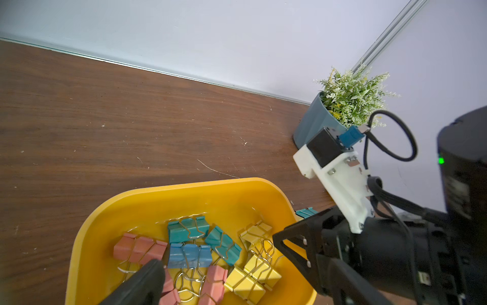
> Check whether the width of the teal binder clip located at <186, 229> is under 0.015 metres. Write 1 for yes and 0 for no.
0
